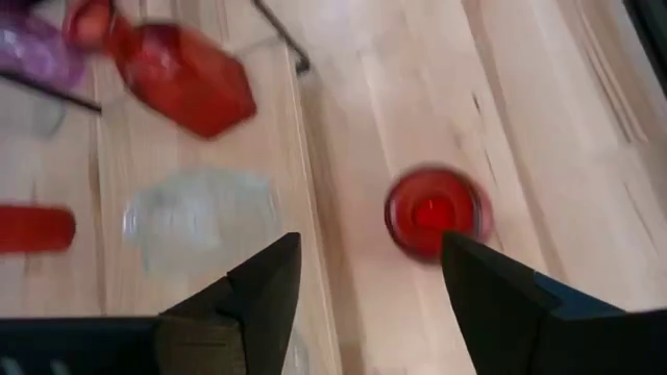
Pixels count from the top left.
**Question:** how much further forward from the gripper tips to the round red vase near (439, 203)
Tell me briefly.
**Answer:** Around 48 millimetres forward.

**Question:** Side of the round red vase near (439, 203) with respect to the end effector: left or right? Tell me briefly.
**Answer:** Pretty sure it's right.

